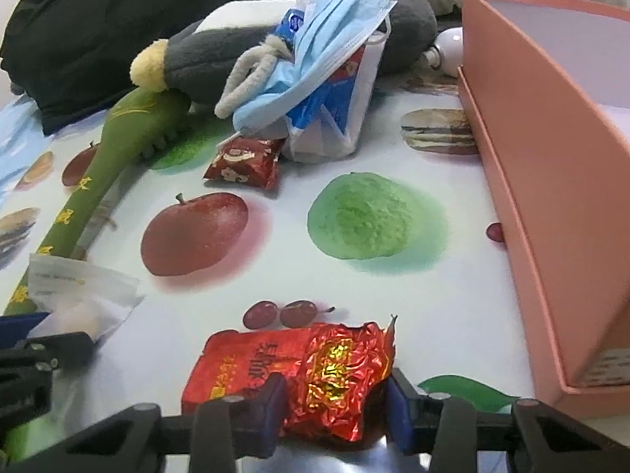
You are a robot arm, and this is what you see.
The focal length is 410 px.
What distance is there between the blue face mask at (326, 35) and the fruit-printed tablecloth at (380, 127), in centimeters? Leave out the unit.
10.2

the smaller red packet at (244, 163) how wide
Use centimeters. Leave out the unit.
3.6

